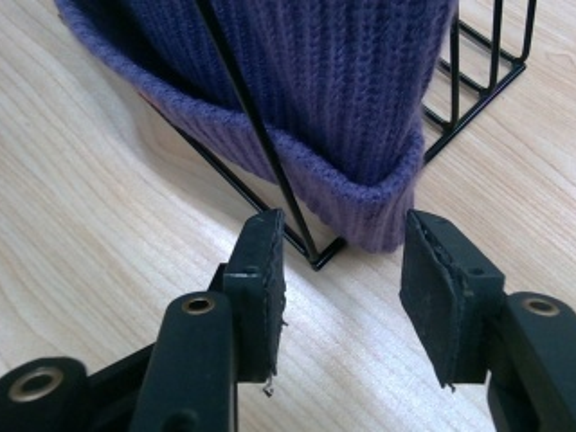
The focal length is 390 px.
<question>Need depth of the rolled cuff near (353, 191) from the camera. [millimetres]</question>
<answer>104mm.</answer>
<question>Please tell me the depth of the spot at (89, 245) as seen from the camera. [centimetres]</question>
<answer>16.5cm.</answer>
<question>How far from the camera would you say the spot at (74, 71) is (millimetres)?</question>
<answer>201mm.</answer>
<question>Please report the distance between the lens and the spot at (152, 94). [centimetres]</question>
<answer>12.0cm.</answer>
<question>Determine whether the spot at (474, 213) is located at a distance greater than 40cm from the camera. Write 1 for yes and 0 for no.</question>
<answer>0</answer>
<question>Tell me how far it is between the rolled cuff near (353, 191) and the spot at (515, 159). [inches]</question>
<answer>4.8in.</answer>
